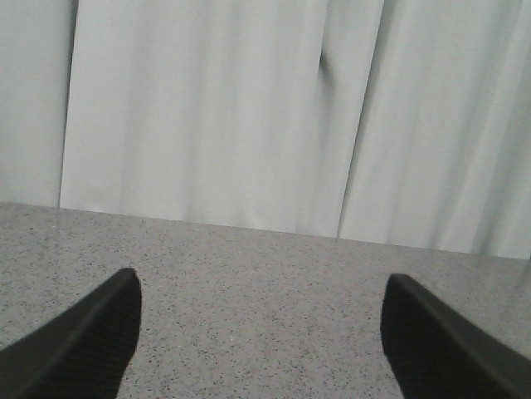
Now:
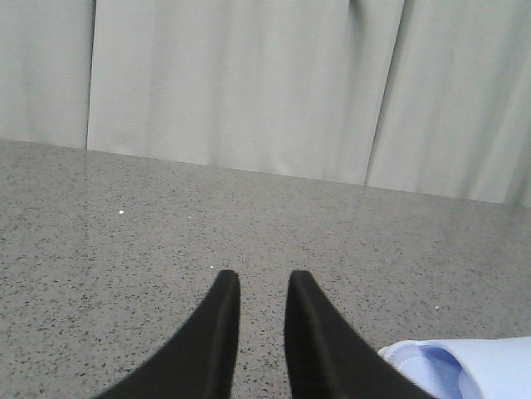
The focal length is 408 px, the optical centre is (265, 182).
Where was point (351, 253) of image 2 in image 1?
[320, 320]
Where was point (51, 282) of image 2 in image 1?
hidden
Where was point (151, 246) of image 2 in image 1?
hidden
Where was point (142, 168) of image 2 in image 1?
[115, 228]
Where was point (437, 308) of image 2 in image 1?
hidden
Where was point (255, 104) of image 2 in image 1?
[230, 160]
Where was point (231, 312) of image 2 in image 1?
on the gripper
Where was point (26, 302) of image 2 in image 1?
out of view
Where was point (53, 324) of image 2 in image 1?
out of view
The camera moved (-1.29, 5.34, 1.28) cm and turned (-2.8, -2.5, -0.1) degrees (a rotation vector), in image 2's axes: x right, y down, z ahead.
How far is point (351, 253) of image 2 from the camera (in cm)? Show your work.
In image 1: (320, 320)
Lens distortion: small
With the camera's turn undone = (320, 320) rotated by (2.8, 2.5, 0.1) degrees = (337, 299)
Parallax in y = 299 - 253 = 46 px
Pixels from centre = 299 - 182 = 117 px
Depth = (focal length · move down - pixels from centre · move ahead) / parallax = (408 · 5.34 - 117 · 1.28) / 46 = (2178.72 - 149.76) / 46 = 2028.96 / 46 = 44.1 cm
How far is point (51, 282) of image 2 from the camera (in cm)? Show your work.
In image 1: hidden, so can't triangulate
Depth ≈ 31.5 cm
